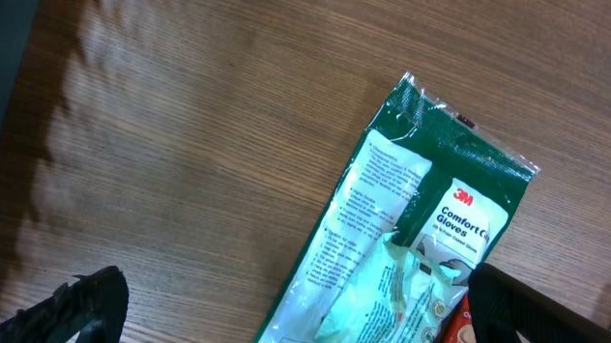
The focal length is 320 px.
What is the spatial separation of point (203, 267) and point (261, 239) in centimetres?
4.6

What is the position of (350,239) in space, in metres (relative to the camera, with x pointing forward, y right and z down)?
(0.220, 0.032, 0.048)

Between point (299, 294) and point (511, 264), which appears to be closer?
point (299, 294)

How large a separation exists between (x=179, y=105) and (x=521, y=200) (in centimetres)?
27.8

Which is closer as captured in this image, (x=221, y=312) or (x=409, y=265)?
(x=409, y=265)

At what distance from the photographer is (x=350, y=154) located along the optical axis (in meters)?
0.236

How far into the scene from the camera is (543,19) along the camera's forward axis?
253 mm

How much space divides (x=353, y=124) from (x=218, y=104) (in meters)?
0.098

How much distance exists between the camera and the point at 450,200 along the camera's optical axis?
23.1cm

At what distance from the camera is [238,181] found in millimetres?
225

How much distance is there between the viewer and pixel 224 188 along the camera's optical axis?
0.224 metres

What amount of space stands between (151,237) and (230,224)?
0.055m

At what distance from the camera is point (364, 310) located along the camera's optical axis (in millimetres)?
201

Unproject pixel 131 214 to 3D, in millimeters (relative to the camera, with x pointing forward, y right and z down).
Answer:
(217, -121, 30)

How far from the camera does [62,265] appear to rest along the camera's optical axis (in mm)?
213

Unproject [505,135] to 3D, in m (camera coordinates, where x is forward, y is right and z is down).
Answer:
(0.252, 0.161, -0.029)

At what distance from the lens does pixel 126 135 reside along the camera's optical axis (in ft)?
0.705

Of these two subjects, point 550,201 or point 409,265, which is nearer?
point 409,265

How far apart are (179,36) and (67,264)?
0.575 ft

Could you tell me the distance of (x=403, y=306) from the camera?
0.201 metres

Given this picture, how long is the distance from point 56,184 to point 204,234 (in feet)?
0.341
